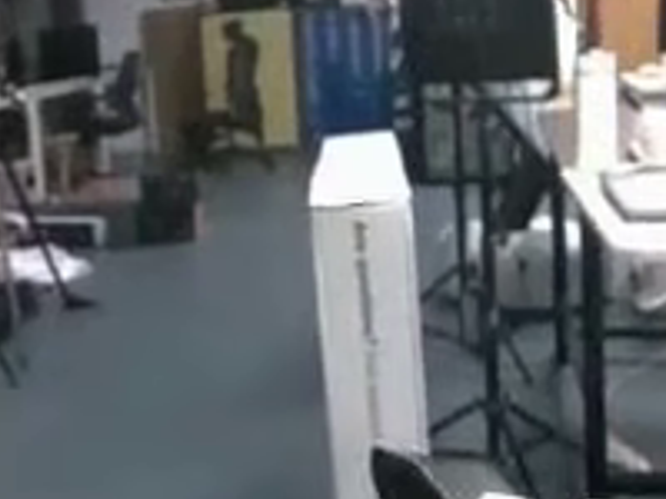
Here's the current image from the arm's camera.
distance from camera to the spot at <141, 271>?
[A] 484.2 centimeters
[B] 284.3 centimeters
A
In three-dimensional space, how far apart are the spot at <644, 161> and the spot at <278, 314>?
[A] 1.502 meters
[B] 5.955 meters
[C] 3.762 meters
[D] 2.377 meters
D
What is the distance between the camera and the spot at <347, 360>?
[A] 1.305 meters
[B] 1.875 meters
A
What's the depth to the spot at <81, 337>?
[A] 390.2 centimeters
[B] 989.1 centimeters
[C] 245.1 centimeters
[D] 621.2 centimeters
A
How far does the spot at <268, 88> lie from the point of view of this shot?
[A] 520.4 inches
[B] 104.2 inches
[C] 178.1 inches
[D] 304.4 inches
D
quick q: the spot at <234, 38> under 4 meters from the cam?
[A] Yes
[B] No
B
